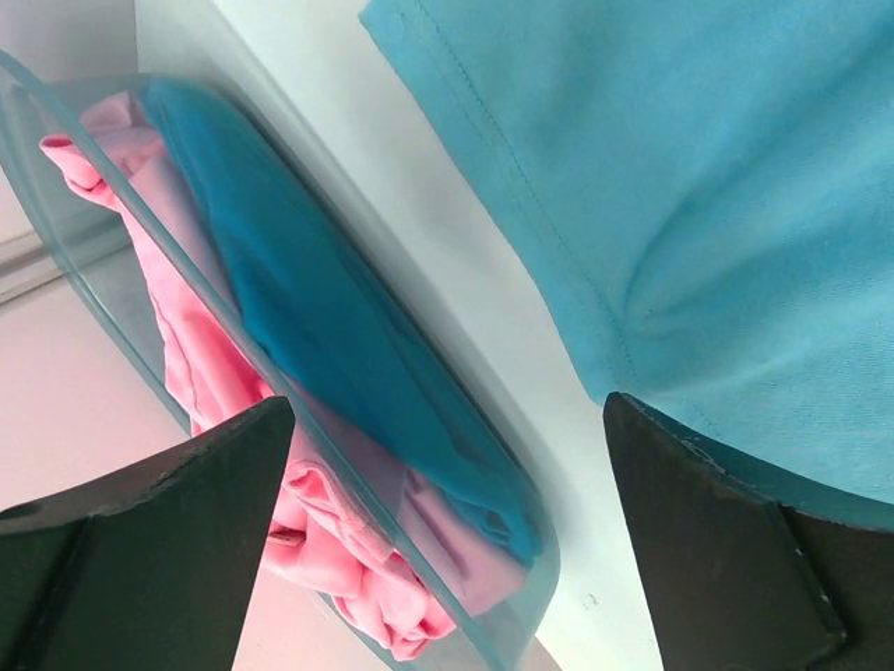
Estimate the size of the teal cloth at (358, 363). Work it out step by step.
Actual span ≈ 24.9 cm
Endpoints: (145, 91), (500, 544)
Span in pixels = √((500 − 145)² + (544 − 91)²) = 576 px
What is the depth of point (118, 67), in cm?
28.7
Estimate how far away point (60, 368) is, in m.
0.38
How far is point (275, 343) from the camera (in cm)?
19.6
